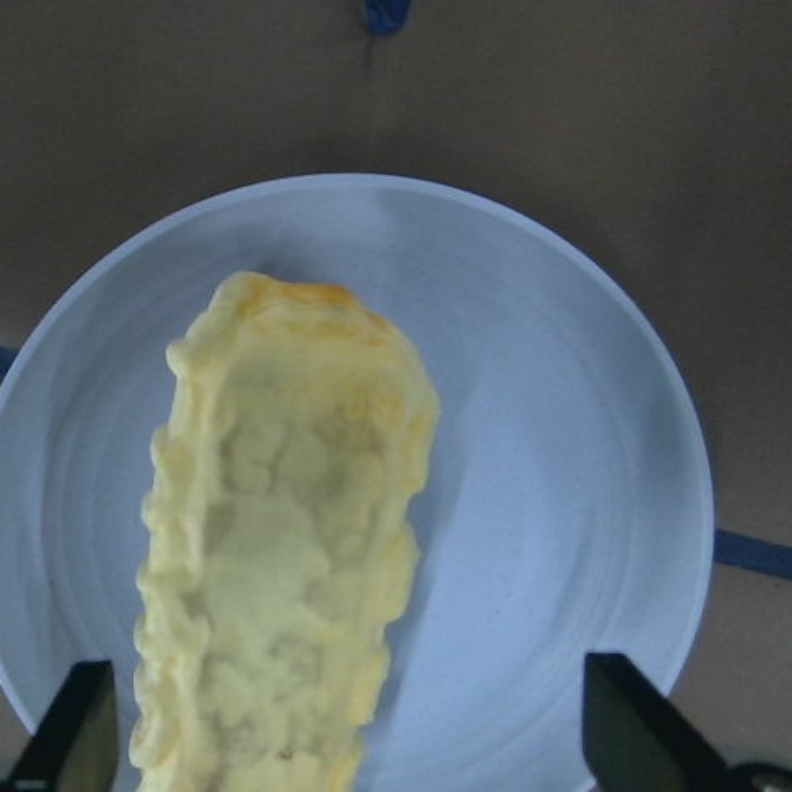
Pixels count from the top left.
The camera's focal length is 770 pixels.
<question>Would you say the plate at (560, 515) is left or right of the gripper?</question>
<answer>right</answer>
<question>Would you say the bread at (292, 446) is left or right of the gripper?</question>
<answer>left</answer>
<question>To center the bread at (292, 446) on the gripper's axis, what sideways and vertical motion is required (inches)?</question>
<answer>0.4 to the left / 1.8 up</answer>
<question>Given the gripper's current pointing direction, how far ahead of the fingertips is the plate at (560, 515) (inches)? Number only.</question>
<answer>2.7</answer>
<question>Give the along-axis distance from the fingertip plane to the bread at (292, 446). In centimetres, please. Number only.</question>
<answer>1.3</answer>
